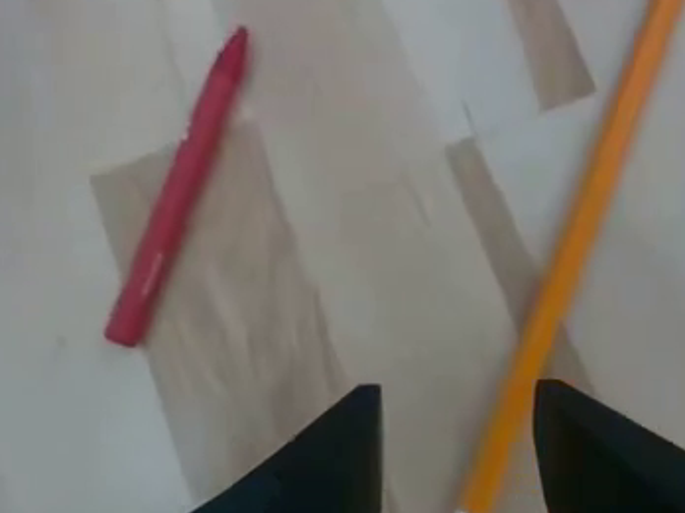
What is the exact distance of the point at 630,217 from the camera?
153mm

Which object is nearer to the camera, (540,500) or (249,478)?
(249,478)

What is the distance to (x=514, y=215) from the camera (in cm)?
15.6

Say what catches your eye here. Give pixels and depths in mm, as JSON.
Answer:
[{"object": "red crayon", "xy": [176, 191], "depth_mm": 162}, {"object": "loose pencil", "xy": [571, 274], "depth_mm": 147}]

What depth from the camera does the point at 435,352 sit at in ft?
0.498

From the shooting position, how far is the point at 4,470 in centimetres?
15.8

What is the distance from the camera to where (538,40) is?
0.538ft

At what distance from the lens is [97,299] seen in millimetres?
164

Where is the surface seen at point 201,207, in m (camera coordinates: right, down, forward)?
(-0.035, -0.012, 0.165)

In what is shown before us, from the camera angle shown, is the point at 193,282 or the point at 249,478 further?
the point at 193,282

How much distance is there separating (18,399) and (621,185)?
0.158 m

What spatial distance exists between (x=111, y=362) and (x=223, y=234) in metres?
0.042

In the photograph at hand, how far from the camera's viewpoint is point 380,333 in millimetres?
154

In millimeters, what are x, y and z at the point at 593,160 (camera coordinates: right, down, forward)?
(62, -24, 153)

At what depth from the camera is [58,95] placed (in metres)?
0.176

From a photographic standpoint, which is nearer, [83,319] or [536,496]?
[536,496]
